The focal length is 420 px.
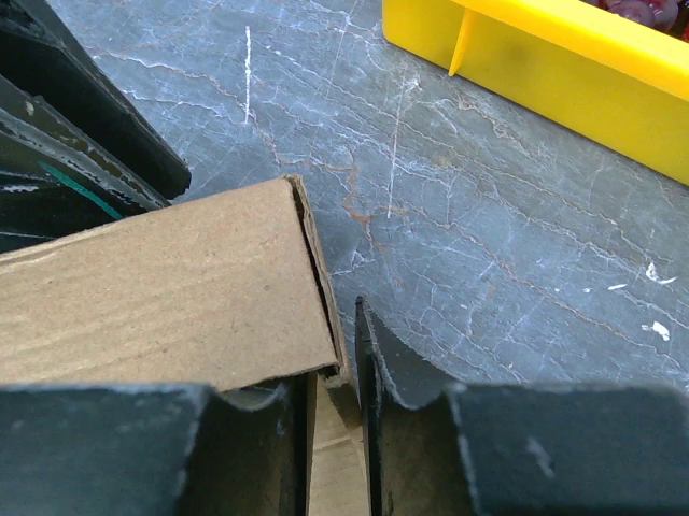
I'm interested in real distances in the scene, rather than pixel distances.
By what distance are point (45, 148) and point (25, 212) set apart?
23mm

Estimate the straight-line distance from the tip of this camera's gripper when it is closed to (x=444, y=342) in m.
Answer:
0.053

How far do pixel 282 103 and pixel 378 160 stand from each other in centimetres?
6.1

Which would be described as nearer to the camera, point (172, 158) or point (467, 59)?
point (172, 158)

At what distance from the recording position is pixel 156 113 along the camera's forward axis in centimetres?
22.0

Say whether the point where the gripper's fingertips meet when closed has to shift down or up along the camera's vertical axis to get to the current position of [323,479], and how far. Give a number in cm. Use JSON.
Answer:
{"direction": "down", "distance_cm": 6.2}

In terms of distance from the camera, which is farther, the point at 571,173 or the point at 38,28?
the point at 571,173

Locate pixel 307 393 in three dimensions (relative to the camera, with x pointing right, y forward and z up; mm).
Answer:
(-8, 93, -30)

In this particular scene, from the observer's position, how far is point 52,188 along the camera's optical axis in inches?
3.86

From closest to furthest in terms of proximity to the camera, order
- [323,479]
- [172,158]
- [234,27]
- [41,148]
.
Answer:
[41,148] → [172,158] → [323,479] → [234,27]

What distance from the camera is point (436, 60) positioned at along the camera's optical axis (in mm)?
217

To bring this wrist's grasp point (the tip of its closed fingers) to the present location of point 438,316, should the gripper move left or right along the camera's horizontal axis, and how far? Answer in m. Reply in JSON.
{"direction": "right", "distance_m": 0.043}

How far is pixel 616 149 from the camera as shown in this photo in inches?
7.76

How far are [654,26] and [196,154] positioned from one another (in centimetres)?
21.4

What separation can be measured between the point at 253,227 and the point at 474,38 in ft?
0.504

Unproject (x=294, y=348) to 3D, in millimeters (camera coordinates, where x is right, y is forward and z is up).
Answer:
(-9, 82, -18)

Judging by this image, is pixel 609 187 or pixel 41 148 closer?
pixel 41 148

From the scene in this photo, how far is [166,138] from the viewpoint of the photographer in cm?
21.4

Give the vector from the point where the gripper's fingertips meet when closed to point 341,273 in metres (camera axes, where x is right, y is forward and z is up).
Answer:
(0.002, 0.036, 0.012)

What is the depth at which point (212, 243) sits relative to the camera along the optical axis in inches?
3.60

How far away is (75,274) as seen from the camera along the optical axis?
90 millimetres

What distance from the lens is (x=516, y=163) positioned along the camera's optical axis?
0.202 m

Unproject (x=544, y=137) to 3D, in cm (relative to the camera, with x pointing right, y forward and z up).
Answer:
(10.0, 20.6, 6.0)

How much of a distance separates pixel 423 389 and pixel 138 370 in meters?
0.054

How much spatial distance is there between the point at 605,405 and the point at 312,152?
190mm

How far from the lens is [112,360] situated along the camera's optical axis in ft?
0.264

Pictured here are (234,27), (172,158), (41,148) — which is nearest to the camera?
(41,148)
